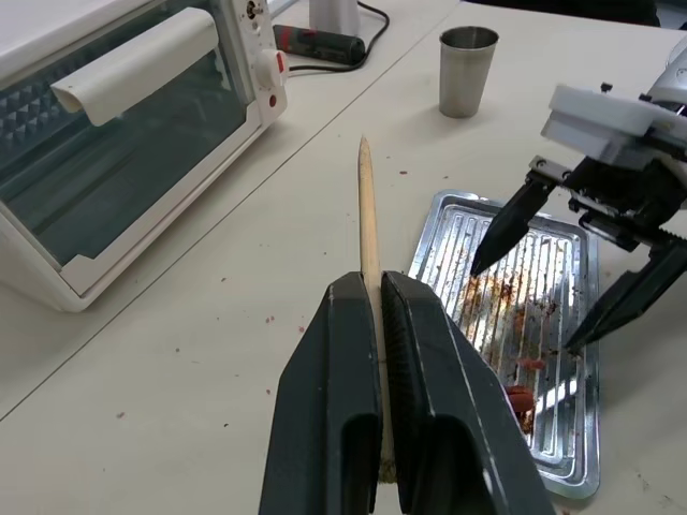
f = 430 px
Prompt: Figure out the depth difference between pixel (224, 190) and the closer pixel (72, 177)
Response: around 5.4 inches

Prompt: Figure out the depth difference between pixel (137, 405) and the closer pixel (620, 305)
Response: around 2.1 inches

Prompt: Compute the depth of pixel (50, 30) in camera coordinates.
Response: around 10.1 inches

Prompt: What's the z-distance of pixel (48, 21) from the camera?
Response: around 10.4 inches

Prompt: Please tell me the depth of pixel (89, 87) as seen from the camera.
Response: around 10.1 inches

